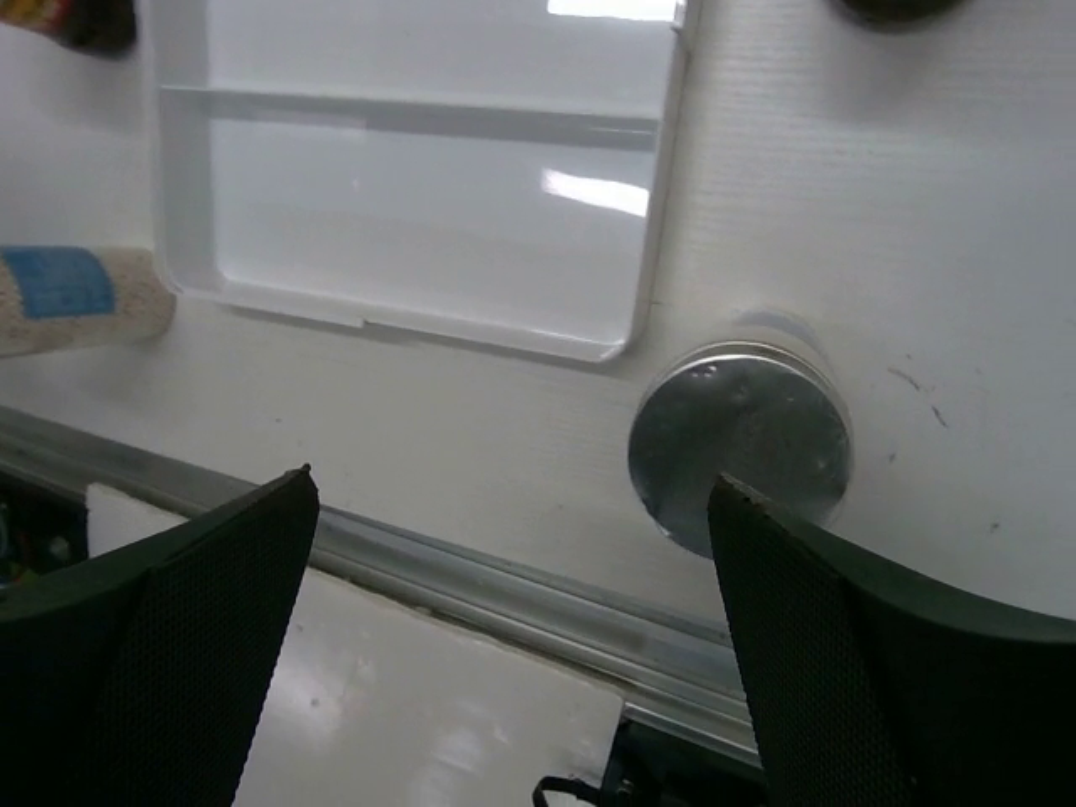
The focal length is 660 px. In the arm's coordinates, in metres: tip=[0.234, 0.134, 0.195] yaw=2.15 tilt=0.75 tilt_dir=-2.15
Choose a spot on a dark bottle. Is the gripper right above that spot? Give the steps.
Dark bottle: at (84, 29)
Going straight down, the gripper lands at: (660, 370)
Gap right in the picture: about -0.319 m
Gap up in the picture: about 0.175 m
Picture right, in the arm's axes = (cos(yaw), sin(yaw)) = (cos(2.15), sin(2.15)) = (-0.547, 0.837)
Picture up, in the arm's axes = (-sin(yaw), cos(yaw)) = (-0.837, -0.547)
Move = gap right * picture right + gap up * picture up = -0.319 * (-0.547, 0.837) + 0.175 * (-0.837, -0.547) = (0.028, -0.363) m
New position = tip + move = (0.234, 0.134) + (0.028, -0.363) = (0.262, -0.229) m
Length of the move = sqrt(0.028^2 + (-0.363)^2) = 0.364 m
Lined up (within 0.02 m)? 0.364 >= 0.02, so no
